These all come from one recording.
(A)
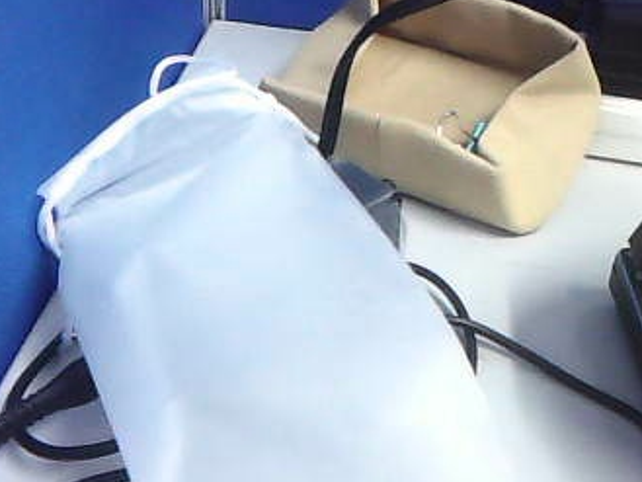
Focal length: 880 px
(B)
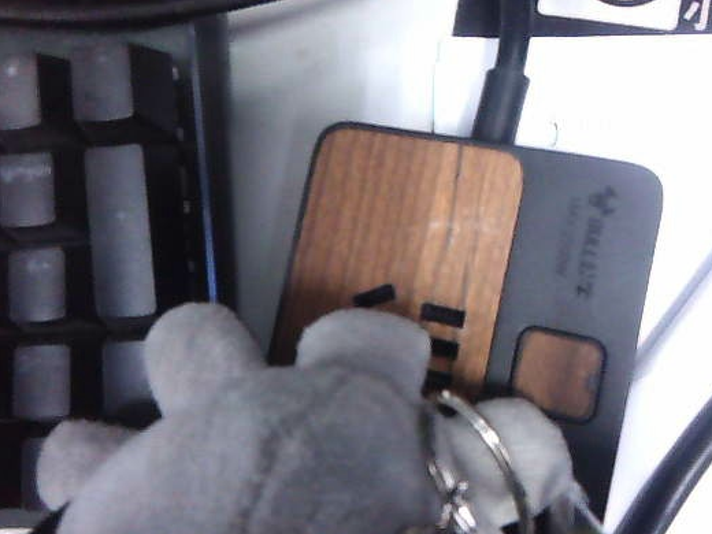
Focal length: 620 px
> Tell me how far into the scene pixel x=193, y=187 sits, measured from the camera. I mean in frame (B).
133 mm.
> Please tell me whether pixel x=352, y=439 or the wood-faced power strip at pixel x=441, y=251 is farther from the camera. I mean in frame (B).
The wood-faced power strip at pixel x=441, y=251.
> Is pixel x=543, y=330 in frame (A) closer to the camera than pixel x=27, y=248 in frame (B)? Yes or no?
No.
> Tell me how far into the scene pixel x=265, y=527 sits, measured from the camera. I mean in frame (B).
69 mm.
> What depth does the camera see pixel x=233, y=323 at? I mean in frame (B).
113 mm.
